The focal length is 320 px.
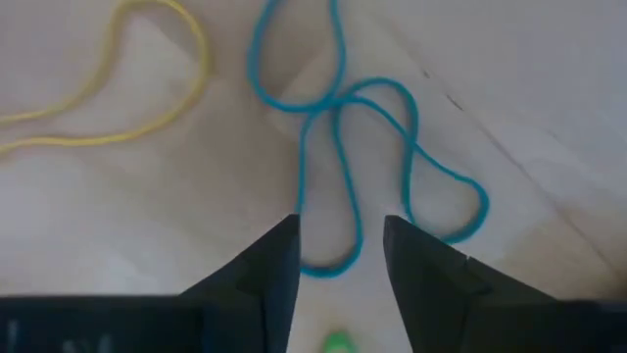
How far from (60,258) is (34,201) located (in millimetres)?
24

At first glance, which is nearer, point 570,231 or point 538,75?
point 538,75

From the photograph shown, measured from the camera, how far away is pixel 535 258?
132 millimetres

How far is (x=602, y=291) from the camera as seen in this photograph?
142 mm

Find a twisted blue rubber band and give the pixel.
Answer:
(342, 154)

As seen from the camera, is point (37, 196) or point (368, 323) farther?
point (368, 323)

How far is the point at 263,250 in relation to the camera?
0.075m

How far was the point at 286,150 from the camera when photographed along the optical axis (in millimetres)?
108

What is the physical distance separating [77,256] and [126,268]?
0.018m

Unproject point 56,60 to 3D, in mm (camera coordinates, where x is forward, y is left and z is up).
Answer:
(94, 76, 34)

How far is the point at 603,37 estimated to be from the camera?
10.0 centimetres

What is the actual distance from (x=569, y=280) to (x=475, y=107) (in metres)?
0.096

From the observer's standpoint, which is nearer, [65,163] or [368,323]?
[65,163]

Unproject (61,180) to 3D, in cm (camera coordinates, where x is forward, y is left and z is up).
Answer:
(10.8, 8.6, -0.2)

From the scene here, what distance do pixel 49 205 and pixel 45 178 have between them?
10mm

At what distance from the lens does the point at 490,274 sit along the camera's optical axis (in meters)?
0.066

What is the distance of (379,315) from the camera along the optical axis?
0.456 ft

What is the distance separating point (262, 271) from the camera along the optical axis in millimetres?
65
